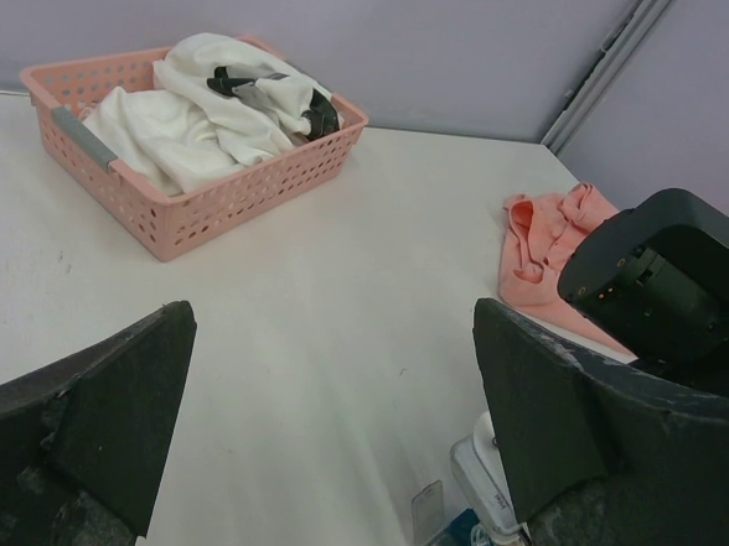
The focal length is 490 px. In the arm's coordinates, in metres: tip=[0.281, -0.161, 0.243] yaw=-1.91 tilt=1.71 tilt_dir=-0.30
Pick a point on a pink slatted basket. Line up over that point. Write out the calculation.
Pink slatted basket: at (171, 224)
Going straight down, the gripper lands at: (220, 541)
Error right in the image ≈ -0.084 m
Error up in the image ≈ 0.210 m
Image right, in the arm's axes = (cos(yaw), sin(yaw)) = (cos(-1.91), sin(-1.91)) = (-0.333, -0.943)
Image up, in the arm's axes = (-sin(yaw), cos(yaw)) = (0.943, -0.333)
Move = error right * image right + error up * image up = -0.084 * (-0.333, -0.943) + 0.210 * (0.943, -0.333) = (0.226, 0.009) m
Goal = tip + move = (0.281, -0.161) + (0.226, 0.009) = (0.507, -0.152) m
Length of the move = sqrt(0.226^2 + 0.009^2) = 0.226 m
Already lined up (within 0.02 m)? 0.226 >= 0.02, so no
